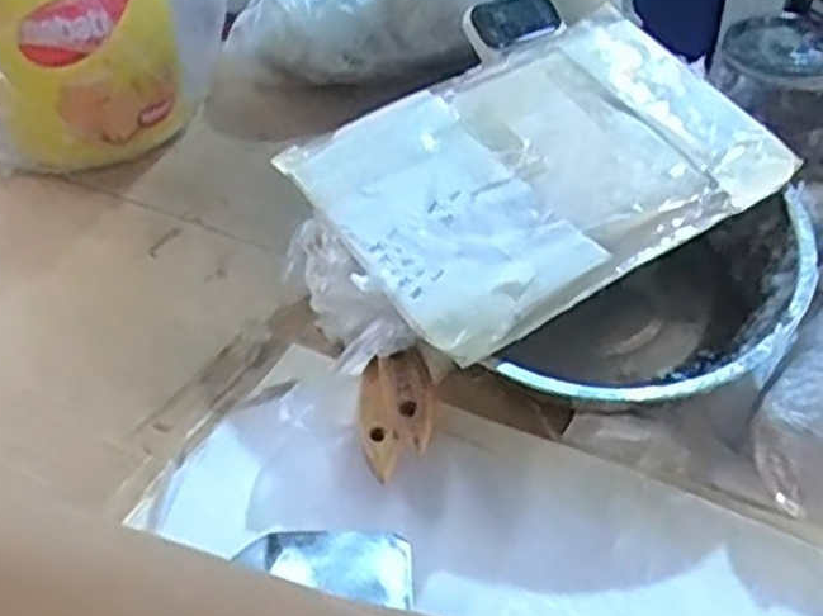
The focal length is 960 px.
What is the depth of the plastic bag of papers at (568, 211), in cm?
54.4
